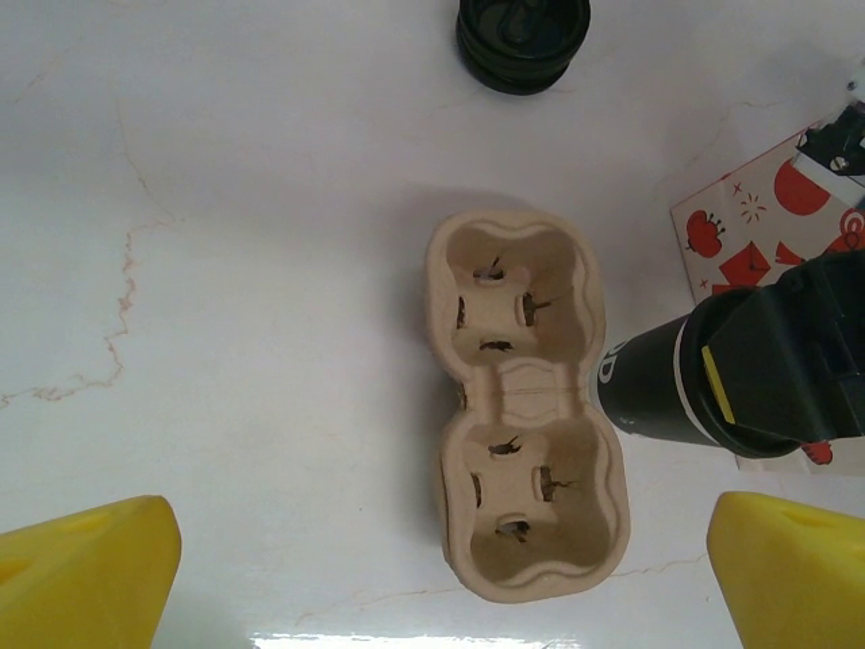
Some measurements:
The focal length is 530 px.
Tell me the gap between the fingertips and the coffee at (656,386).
24.2 centimeters
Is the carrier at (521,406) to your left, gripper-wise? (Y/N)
N
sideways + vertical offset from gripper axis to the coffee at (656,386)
right 12.4 centimeters; down 9.0 centimeters
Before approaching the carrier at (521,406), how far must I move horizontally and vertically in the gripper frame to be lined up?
right 4.4 centimeters; down 9.2 centimeters
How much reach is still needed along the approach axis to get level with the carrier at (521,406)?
17.0 centimeters
